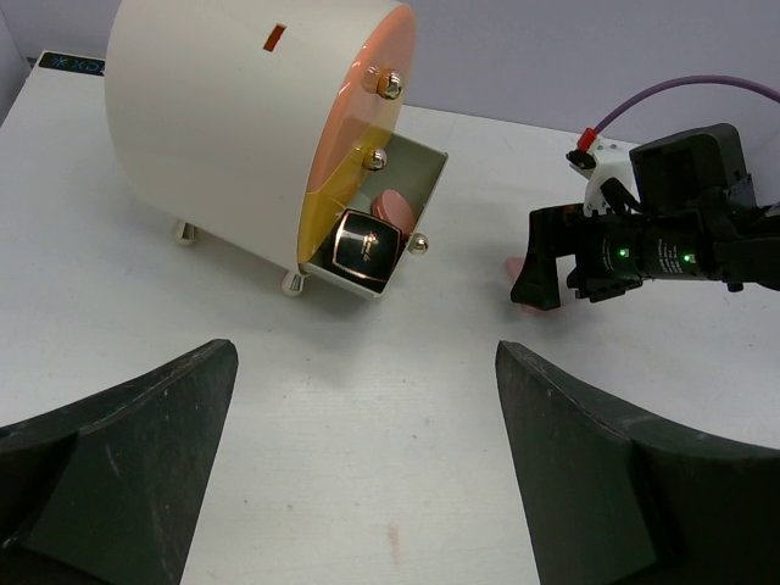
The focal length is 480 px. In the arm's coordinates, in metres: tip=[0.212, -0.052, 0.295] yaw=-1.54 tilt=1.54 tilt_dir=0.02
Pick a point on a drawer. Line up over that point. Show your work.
Drawer: pixel (421, 171)
Spot straight below the gripper: (281, 532)
Offset right in the picture ≈ 0.099 m
Offset up in the picture ≈ 0.350 m
Picture right, in the arm's axes = (cos(yaw), sin(yaw)) = (cos(-1.54), sin(-1.54)) = (0.031, -1.000)
Picture up, in the arm's axes = (-sin(yaw), cos(yaw)) = (1.000, 0.031)
Move = offset right × picture right + offset up × picture up = 0.099 × (0.031, -1.000) + 0.350 × (1.000, 0.031) = (0.353, -0.088) m
New position = tip + move = (0.212, -0.052) + (0.353, -0.088) = (0.565, -0.140) m
Distance to move = √(0.353² + (-0.088)²) = 0.364 m
Lined up already (within 0.02 m)? 0.364 ≥ 0.02, so no
